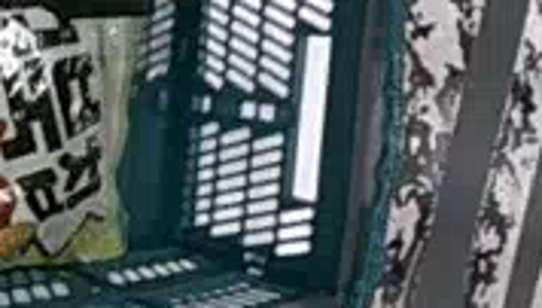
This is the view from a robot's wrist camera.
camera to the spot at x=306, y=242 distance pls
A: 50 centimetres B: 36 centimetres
B
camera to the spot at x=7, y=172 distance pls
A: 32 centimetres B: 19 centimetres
A
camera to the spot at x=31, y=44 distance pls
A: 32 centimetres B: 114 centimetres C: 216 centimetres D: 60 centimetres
A
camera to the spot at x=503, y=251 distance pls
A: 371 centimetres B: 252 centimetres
B
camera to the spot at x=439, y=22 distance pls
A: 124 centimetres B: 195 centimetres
B
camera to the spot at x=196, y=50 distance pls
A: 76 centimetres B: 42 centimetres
B
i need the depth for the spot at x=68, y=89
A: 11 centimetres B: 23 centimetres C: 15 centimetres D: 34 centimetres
D
